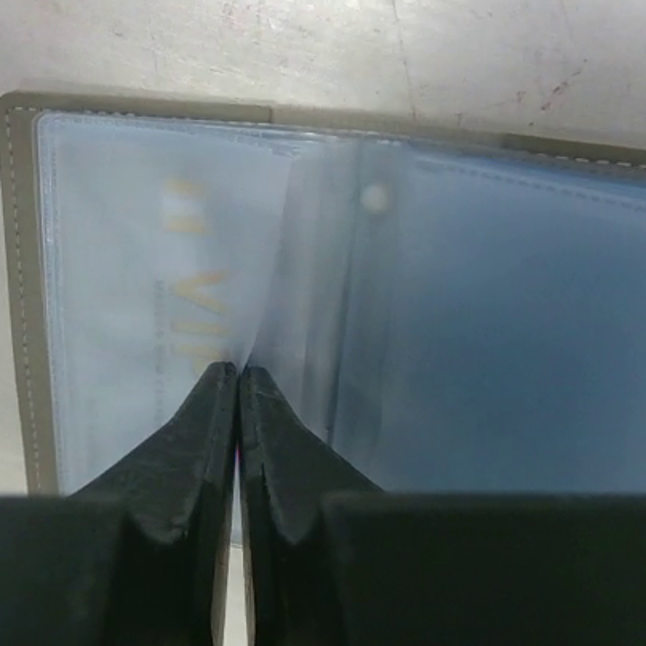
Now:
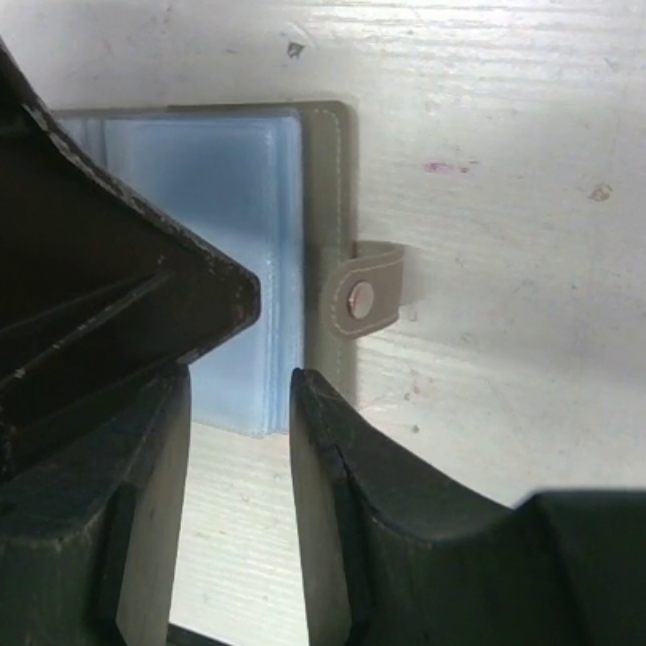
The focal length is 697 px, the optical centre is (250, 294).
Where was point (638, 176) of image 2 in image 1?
out of view
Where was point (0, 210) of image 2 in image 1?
moved
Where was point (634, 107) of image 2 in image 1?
out of view
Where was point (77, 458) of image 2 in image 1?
on the gripper
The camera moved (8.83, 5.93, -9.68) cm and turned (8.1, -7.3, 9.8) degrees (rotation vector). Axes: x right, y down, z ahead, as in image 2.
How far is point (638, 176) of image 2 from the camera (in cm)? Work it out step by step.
Match in image 1: out of view, so can't triangulate
Depth by eye: about 18.2 cm
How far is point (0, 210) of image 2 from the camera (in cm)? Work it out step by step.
Match in image 1: it moved, so can't triangulate
Depth by eye: about 11.6 cm
